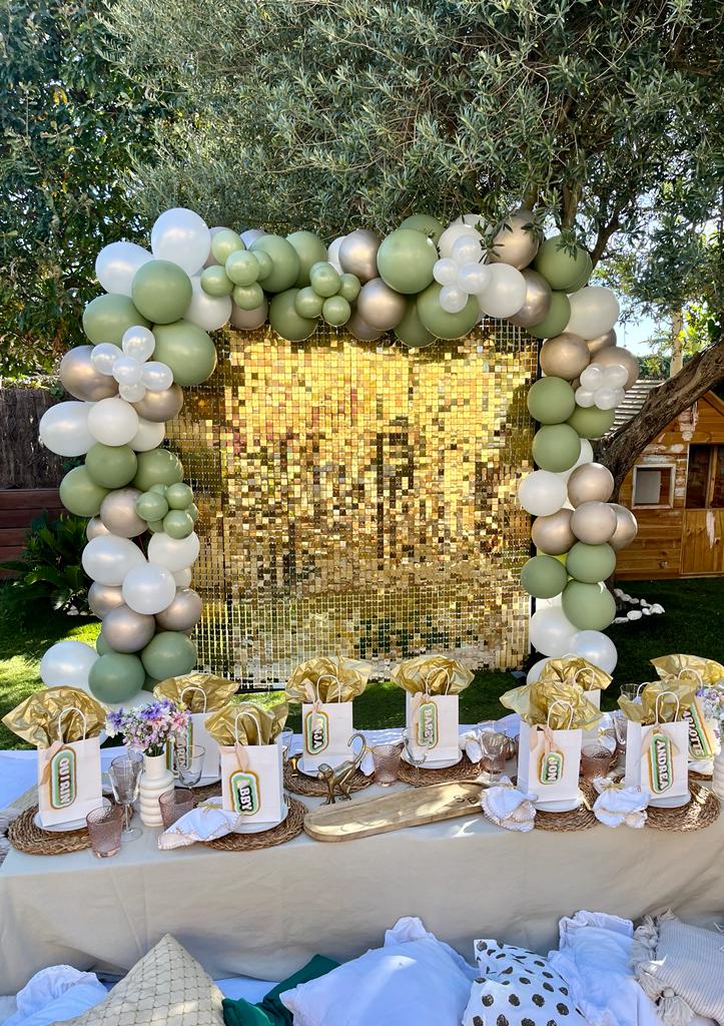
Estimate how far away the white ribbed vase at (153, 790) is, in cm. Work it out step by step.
Edge pixels: (157, 756), (153, 828)
True size ≈ 19.7 cm
Apparent size = √((157 - 153)² + (828 - 756)²) = 72 px
Focal length ≈ 710 px
Depth = focal length · true size / apparent size = 710 · 19.7 / 72 = 194.3 cm
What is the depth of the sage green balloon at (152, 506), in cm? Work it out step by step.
Edge pixels: (135, 506), (168, 506)
True size ≈ 14.4 cm
Apparent size = 168 - 135 = 33 px
Depth = focal length · true size / apparent size = 710 · 14.4 / 33 = 309.8 cm
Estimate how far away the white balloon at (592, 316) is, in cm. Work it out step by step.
Edge pixels: (570, 313), (620, 313)
True size ≈ 23.8 cm
Apparent size = 620 - 570 = 50 px
Depth = focal length · true size / apparent size = 710 · 23.8 / 50 = 338.0 cm
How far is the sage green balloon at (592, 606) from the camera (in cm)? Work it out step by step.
Edge pixels: (561, 606), (616, 606)
True size ≈ 26.5 cm
Apparent size = 616 - 561 = 55 px
Depth = focal length · true size / apparent size = 710 · 26.5 / 55 = 342.1 cm
